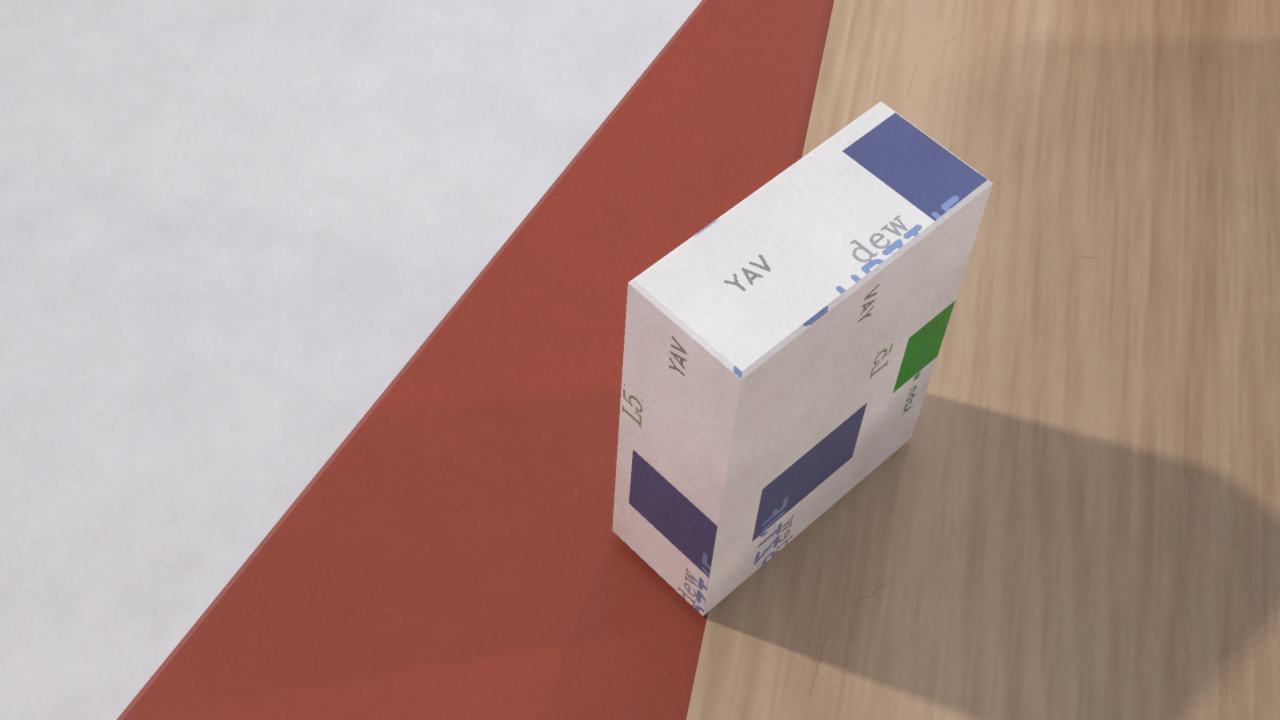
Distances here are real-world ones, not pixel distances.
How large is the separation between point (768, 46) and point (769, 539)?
15.6 cm

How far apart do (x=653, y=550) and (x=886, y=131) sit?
0.317ft

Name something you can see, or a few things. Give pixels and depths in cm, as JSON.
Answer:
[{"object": "box", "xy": [787, 350], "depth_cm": 28.0}]

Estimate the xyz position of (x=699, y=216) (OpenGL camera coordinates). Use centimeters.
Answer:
(1.4, 3.5, -40.6)

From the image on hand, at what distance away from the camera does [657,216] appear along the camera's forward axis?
1.331 feet

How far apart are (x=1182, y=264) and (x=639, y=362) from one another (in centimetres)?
16.8

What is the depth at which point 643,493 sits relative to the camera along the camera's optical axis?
1.079ft

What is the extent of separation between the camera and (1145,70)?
440 millimetres

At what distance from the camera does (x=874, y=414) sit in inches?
13.31

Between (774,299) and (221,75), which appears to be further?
(221,75)

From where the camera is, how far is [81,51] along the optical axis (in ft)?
4.690

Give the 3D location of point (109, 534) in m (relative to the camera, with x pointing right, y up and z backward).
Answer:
(-0.365, -0.120, -1.161)

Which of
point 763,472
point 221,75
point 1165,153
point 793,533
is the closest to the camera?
point 763,472

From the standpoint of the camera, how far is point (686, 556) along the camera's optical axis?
1.084 feet

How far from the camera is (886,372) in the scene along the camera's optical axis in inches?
12.85

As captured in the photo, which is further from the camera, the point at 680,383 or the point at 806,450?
the point at 806,450

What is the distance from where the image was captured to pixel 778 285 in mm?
284

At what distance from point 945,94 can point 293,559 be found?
0.667ft
